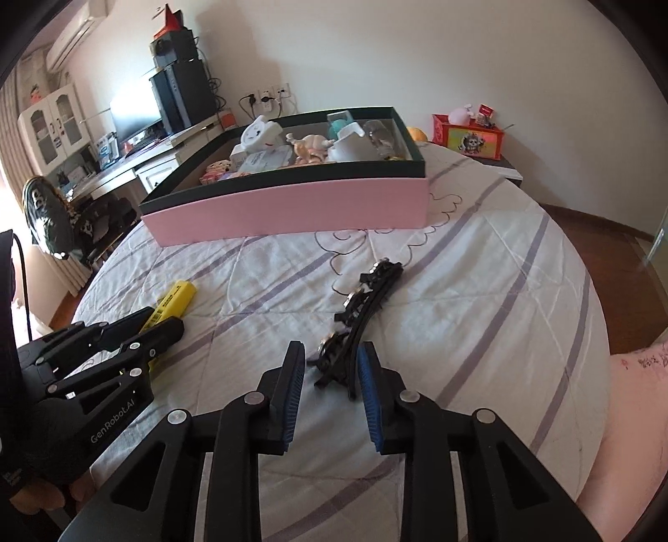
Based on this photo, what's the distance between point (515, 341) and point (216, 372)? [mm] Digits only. 177
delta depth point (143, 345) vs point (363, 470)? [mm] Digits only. 30
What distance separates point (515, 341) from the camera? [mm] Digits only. 117
